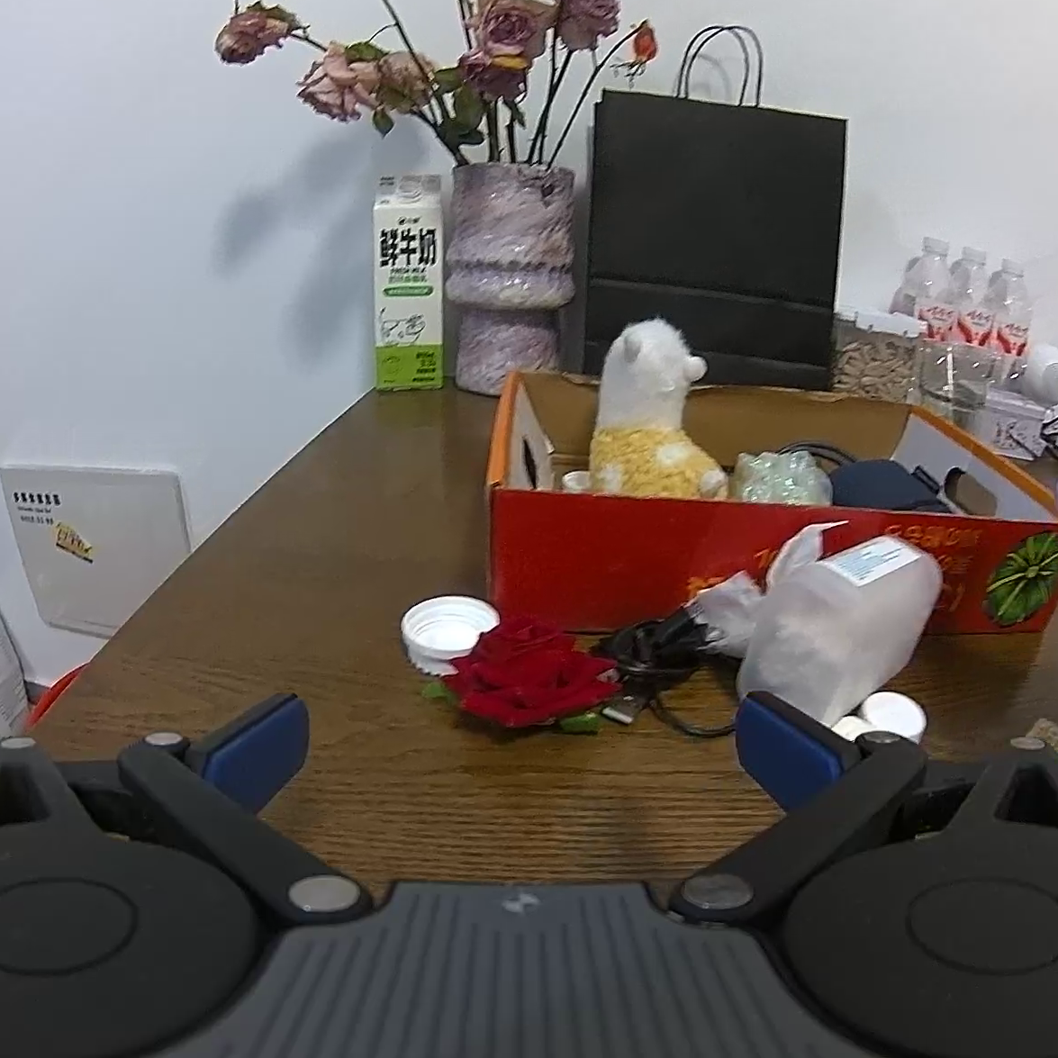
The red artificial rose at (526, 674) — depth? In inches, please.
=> 9.5 inches.
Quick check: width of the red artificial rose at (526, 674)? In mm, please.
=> 48 millimeters.
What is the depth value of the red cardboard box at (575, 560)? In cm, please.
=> 29.1 centimeters.
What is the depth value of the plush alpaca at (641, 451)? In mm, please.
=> 390 millimeters.
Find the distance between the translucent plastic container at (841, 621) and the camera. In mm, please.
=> 220 millimeters.
